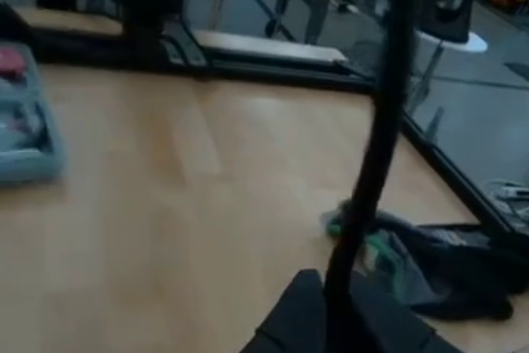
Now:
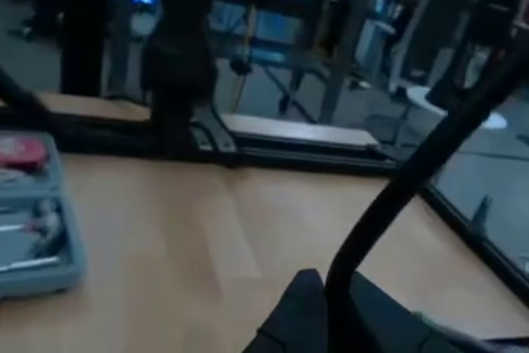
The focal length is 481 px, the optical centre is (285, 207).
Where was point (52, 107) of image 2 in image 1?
[29, 20]
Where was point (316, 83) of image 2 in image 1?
[302, 6]
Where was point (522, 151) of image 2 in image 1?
[509, 79]
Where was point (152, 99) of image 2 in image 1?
[123, 13]
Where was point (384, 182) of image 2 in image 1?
[350, 96]
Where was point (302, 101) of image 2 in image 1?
[288, 25]
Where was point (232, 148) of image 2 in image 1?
[202, 61]
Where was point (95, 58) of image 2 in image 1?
out of view
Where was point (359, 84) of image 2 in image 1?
[347, 8]
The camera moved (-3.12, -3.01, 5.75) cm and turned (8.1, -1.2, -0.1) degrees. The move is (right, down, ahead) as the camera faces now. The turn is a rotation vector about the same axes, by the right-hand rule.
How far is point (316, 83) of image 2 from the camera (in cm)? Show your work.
Match in image 1: (302, 6)
Lens distortion: small
With the camera's turn undone = (302, 6) rotated by (-8.1, 1.2, 0.1) degrees = (311, 82)
Disparity in x = 311 - 316 = -5 px, too small to triangulate
Depth ≈ 332.5 cm
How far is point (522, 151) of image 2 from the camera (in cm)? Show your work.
Match in image 1: (509, 79)
Lens distortion: small
With the camera's turn undone = (509, 79) rotated by (-8.1, 1.2, 0.1) degrees = (515, 149)
Disparity in x = 515 - 522 = -7 px, too small to triangulate
Depth ≈ 395.9 cm
